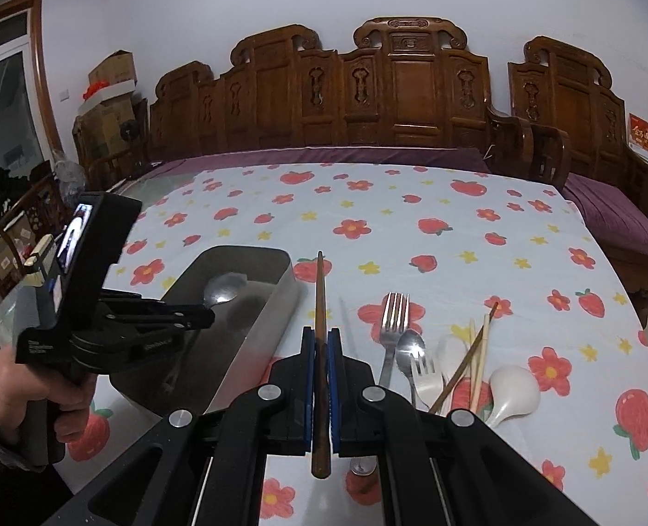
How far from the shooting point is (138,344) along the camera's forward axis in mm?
139

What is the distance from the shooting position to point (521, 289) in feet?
0.939

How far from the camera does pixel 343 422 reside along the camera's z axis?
66mm

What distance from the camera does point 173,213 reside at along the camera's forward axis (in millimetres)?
588

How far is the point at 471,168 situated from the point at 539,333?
33.94 inches

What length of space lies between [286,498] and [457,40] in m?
1.497

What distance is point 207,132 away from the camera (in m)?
1.493

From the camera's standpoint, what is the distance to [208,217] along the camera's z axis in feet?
1.753

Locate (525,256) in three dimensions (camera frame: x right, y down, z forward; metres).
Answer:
(0.286, -0.011, 0.332)

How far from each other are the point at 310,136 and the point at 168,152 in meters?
1.071

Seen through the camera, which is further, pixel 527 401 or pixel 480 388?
pixel 480 388

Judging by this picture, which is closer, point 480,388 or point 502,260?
point 480,388

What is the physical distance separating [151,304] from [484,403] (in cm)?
30.1

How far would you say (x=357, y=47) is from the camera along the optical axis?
1.059 m

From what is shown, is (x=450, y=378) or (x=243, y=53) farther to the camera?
(x=243, y=53)

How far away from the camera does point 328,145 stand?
1.283m

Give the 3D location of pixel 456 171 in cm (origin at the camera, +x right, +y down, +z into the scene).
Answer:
(31.1, -21.6, 59.4)

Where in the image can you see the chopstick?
(321, 321)
